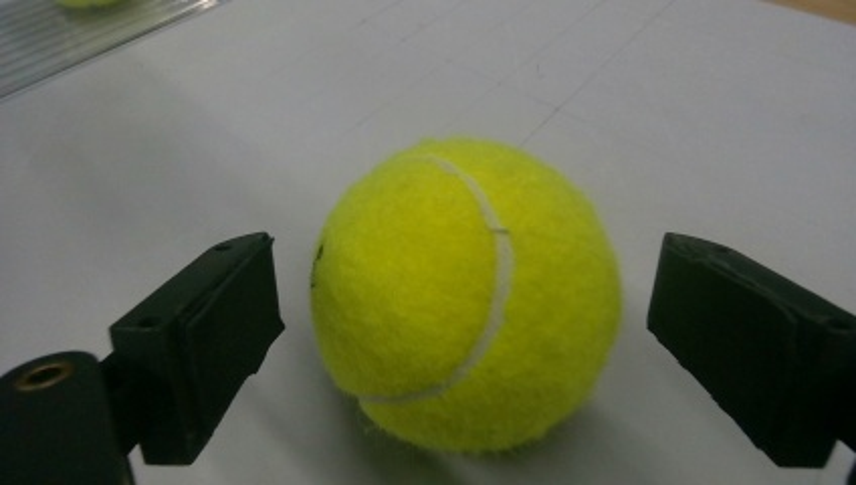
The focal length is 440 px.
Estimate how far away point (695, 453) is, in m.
0.112
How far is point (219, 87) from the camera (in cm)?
20.5
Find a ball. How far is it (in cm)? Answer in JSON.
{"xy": [465, 294], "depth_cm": 7.3}
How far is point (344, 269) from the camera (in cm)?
8.4
